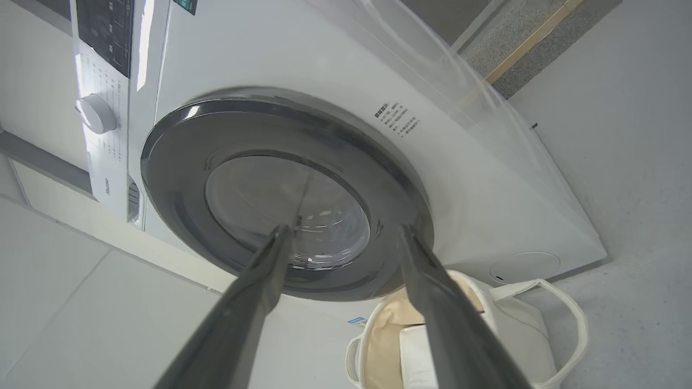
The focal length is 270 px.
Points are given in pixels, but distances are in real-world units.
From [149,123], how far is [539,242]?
2.119ft

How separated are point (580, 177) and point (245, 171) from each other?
2.243 feet

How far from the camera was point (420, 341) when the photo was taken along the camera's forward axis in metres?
0.56

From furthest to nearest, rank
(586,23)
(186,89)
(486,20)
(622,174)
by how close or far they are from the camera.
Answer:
(486,20) → (586,23) → (622,174) → (186,89)

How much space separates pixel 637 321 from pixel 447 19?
41.39 inches

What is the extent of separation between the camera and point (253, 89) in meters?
0.33

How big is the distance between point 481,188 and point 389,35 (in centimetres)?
24.6

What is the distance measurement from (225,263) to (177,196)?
187mm

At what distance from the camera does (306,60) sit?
29.2cm

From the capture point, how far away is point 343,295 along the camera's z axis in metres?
0.54

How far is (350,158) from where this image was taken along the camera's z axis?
12.96 inches

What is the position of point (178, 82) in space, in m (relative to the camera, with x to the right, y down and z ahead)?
(-0.215, -0.144, 0.342)

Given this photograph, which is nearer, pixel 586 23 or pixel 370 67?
pixel 370 67

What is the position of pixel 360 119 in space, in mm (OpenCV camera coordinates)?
(20, -90, 329)

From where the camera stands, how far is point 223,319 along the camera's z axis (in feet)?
0.22

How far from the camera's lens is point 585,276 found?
45.3cm

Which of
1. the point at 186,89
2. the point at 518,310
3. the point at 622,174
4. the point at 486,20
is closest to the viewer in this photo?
the point at 186,89

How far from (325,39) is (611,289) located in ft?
1.88

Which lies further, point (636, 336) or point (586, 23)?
point (586, 23)

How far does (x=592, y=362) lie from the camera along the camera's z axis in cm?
38.7

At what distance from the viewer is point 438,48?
53.4cm

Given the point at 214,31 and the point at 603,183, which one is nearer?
the point at 214,31

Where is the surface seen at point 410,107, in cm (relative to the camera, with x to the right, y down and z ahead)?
(7.6, -9.8, 30.8)
